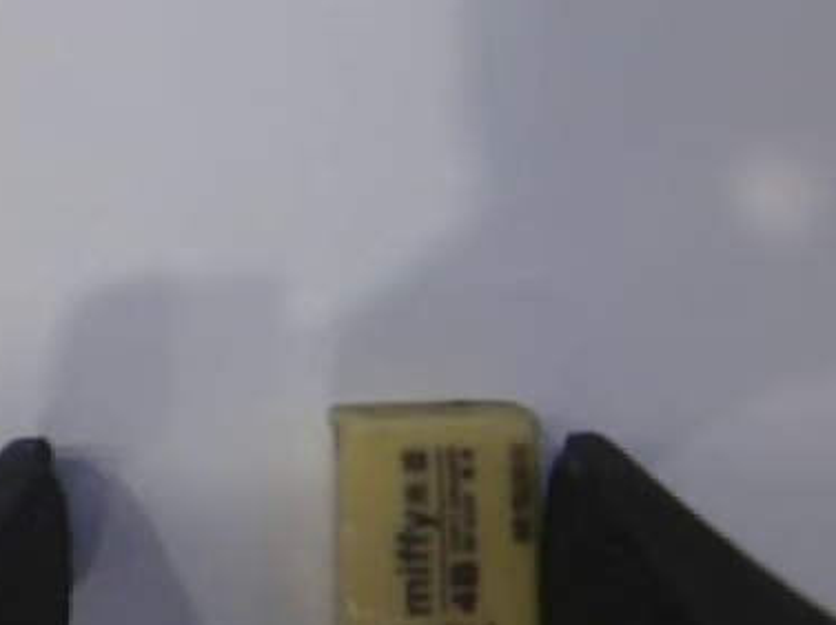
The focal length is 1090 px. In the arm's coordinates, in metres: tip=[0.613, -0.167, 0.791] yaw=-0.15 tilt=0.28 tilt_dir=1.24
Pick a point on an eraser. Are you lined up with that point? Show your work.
Eraser: at (437, 557)
Spot straight below the gripper: (295, 455)
Offset right in the picture: about 0.014 m
Offset up in the picture: about -0.007 m
Picture right, in the arm's axes = (cos(yaw), sin(yaw)) = (cos(-0.15), sin(-0.15)) = (0.989, -0.149)
Picture up, in the arm's axes = (-sin(yaw), cos(yaw)) = (0.149, 0.989)
Move = offset right * picture right + offset up * picture up = 0.014 * (0.989, -0.149) + (-0.007) * (0.149, 0.989) = (0.013, -0.009) m
Goal = tip + move = (0.613, -0.167) + (0.013, -0.009) = (0.626, -0.176) m
Length of the move = sqrt(0.013^2 + (-0.009)^2) = 0.016 m
Lined up (within 0.02 m)? 0.016 < 0.02, so yes
